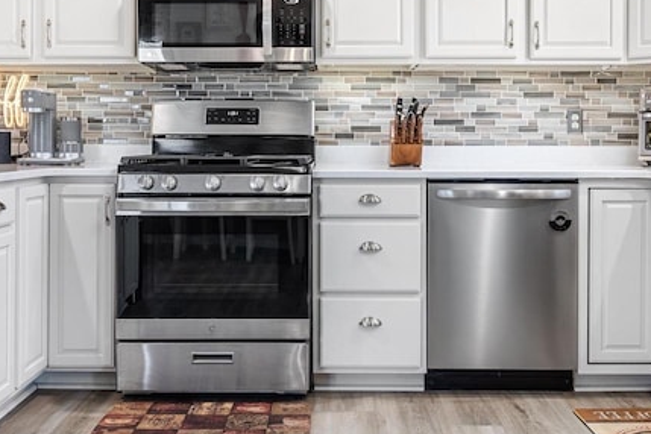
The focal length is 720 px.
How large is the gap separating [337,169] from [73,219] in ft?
3.60

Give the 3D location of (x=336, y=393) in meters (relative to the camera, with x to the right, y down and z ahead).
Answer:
(0.04, 0.72, 2.98)

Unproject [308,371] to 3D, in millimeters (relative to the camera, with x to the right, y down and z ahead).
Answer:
(-66, 609, 2899)

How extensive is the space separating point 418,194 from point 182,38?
1.21 metres

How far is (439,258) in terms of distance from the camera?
293 centimetres

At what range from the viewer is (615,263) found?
2.92m

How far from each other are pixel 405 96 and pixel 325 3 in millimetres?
634

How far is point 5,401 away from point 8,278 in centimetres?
43

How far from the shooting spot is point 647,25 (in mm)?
3100

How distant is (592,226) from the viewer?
292 centimetres

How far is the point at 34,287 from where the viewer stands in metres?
2.79

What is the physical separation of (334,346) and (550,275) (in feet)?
3.01

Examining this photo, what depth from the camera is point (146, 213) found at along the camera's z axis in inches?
112

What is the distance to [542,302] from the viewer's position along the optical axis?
293 cm

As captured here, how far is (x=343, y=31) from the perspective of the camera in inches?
125

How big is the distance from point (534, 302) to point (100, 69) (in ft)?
7.39

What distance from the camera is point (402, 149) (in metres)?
3.17

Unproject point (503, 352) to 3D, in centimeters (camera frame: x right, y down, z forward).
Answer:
(72, 55, 295)
